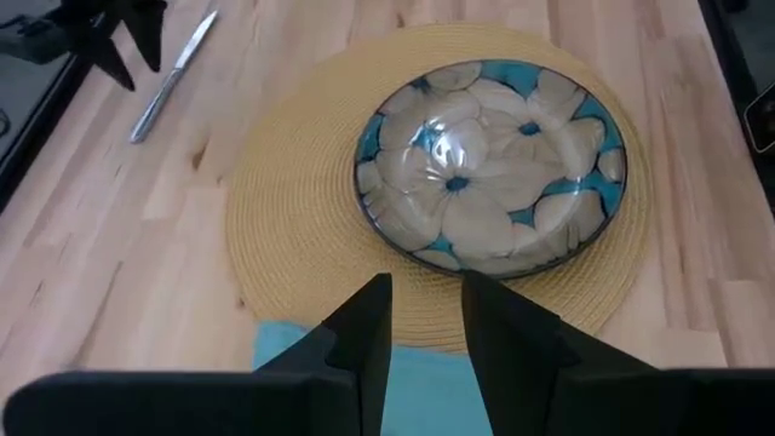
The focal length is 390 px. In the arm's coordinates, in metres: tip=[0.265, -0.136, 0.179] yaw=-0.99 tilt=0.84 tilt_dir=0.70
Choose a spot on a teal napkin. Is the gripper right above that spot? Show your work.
Teal napkin: at (434, 406)
Going straight down, the gripper lands at: (441, 370)
Offset right in the picture ≈ -0.007 m
Offset up in the picture ≈ -0.021 m
Picture right, in the arm's axes = (cos(yaw), sin(yaw)) = (cos(-0.99), sin(-0.99)) = (0.549, -0.836)
Picture up, in the arm's axes = (-sin(yaw), cos(yaw)) = (0.836, 0.549)
Move = offset right * picture right + offset up * picture up = -0.007 * (0.549, -0.836) + (-0.021) * (0.836, 0.549) = (-0.021, -0.006) m
Target = tip + move = (0.265, -0.136) + (-0.021, -0.006) = (0.244, -0.142) m
Distance to move = sqrt((-0.021)^2 + (-0.006)^2) = 0.022 m
Lined up (within 0.02 m)? 0.022 >= 0.02, so no
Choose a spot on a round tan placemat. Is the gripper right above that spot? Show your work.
Round tan placemat: at (308, 250)
Going straight down, the gripper lands at: (441, 370)
Offset right in the picture ≈ -0.109 m
Offset up in the picture ≈ 0.102 m
Picture right, in the arm's axes = (cos(yaw), sin(yaw)) = (cos(-0.99), sin(-0.99)) = (0.549, -0.836)
Picture up, in the arm's axes = (-sin(yaw), cos(yaw)) = (0.836, 0.549)
Move = offset right * picture right + offset up * picture up = -0.109 * (0.549, -0.836) + 0.102 * (0.836, 0.549) = (0.025, 0.147) m
Target = tip + move = (0.265, -0.136) + (0.025, 0.147) = (0.290, 0.011) m
Distance to move = sqrt(0.025^2 + 0.147^2) = 0.149 m
Lined up (within 0.02 m)? 0.149 >= 0.02, so no
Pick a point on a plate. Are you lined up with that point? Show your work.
Plate: at (491, 171)
Going straight down, the gripper lands at: (441, 370)
Offset right in the picture ≈ 0.050 m
Offset up in the picture ≈ 0.158 m
Picture right, in the arm's axes = (cos(yaw), sin(yaw)) = (cos(-0.99), sin(-0.99)) = (0.549, -0.836)
Picture up, in the arm's axes = (-sin(yaw), cos(yaw)) = (0.836, 0.549)
Move = offset right * picture right + offset up * picture up = 0.050 * (0.549, -0.836) + 0.158 * (0.836, 0.549) = (0.160, 0.045) m
Target = tip + move = (0.265, -0.136) + (0.160, 0.045) = (0.425, -0.091) m
Distance to move = sqrt(0.160^2 + 0.045^2) = 0.166 m
Lined up (within 0.02 m)? 0.166 >= 0.02, so no
